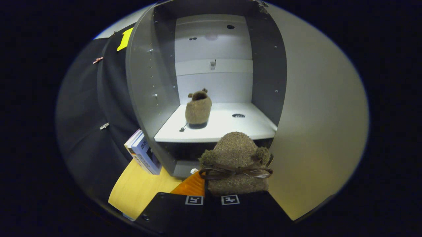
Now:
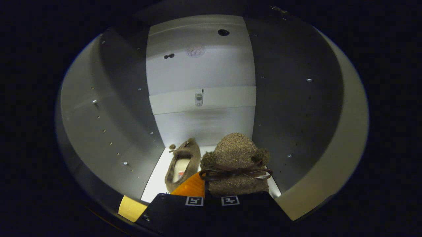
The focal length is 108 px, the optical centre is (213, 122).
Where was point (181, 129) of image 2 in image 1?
[196, 85]
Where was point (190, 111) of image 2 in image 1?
[205, 73]
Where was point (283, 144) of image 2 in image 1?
[270, 86]
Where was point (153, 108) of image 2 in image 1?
[176, 71]
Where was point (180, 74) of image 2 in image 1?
[201, 49]
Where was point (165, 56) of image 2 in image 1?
[190, 39]
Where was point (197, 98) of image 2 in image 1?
[211, 64]
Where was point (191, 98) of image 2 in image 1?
[206, 64]
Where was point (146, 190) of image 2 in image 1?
[162, 124]
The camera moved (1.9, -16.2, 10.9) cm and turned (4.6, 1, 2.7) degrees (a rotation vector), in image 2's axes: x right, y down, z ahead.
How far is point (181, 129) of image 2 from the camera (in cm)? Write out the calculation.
Same point in image 1: (196, 85)
Lens distortion: too large to triangulate
Depth by eye: about 35.4 cm
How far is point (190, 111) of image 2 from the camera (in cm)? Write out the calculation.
Same point in image 1: (205, 73)
Lens distortion: too large to triangulate
Depth by eye: about 32.3 cm
